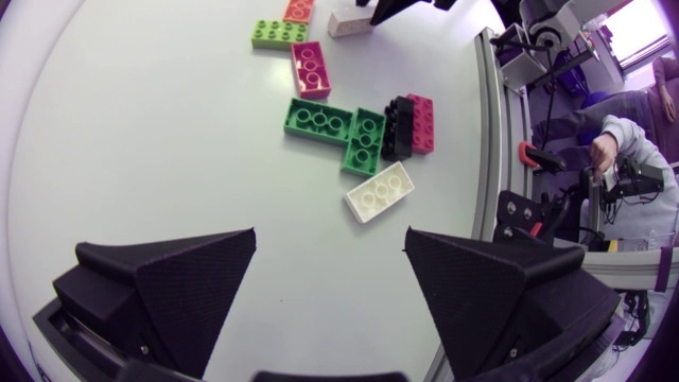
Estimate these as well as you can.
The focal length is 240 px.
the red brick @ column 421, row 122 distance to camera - 245 millimeters
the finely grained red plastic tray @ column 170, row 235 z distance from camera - not in the image
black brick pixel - column 398, row 127
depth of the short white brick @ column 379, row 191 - 226 millimeters
